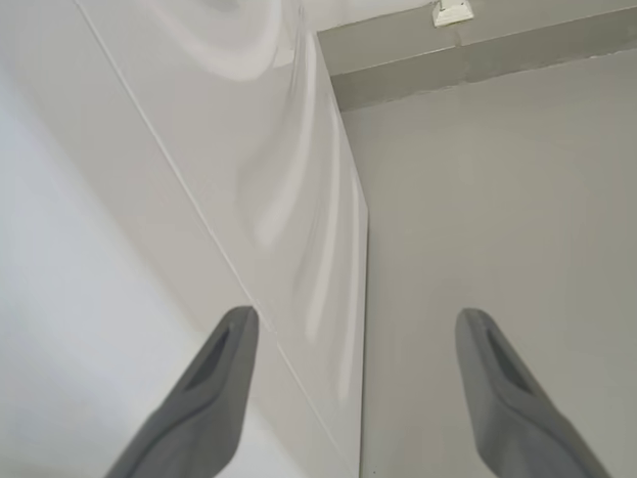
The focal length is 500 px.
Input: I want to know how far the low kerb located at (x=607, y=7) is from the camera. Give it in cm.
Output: 85.5cm.
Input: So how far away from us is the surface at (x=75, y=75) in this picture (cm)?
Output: 17.4cm.
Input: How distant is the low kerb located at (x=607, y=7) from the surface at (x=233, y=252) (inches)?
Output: 35.0in.
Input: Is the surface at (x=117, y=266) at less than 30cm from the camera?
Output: Yep.
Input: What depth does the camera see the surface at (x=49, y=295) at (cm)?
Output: 20.7cm.
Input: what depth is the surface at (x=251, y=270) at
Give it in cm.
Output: 28.5cm.
